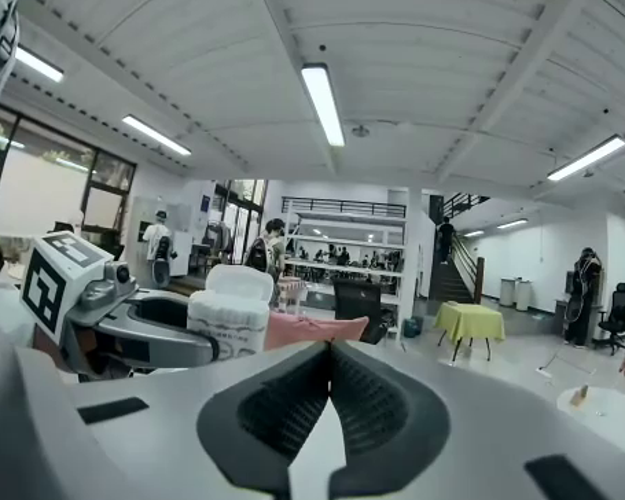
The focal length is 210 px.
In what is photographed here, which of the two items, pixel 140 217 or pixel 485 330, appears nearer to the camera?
pixel 485 330

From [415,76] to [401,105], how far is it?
0.465m

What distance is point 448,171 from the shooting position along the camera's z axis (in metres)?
2.852

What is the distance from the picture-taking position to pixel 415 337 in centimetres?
322.4

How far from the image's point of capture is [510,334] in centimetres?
284.9

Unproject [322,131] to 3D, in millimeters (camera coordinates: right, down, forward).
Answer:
(108, -1585, 2521)

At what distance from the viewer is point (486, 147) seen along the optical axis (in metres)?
2.200

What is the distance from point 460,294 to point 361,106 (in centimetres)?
523.4

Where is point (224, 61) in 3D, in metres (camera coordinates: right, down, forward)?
(-0.963, -1.934, 1.614)

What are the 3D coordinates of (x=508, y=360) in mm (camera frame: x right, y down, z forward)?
(2654, 1591, 1966)

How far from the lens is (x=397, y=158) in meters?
3.245

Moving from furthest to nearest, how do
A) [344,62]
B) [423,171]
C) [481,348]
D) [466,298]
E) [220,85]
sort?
[466,298], [423,171], [481,348], [220,85], [344,62]

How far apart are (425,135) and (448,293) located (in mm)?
4264

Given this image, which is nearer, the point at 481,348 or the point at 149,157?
the point at 481,348

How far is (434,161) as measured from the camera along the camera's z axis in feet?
9.936

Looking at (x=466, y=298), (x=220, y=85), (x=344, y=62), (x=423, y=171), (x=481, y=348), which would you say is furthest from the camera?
(x=466, y=298)

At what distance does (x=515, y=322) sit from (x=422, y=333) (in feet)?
8.320

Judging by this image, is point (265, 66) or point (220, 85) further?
point (220, 85)

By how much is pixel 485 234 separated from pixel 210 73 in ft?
24.348

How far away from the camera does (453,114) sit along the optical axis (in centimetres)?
185.2

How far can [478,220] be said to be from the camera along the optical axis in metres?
4.392

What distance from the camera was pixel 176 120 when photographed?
99.72 inches

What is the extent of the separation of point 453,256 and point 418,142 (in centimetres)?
366.5
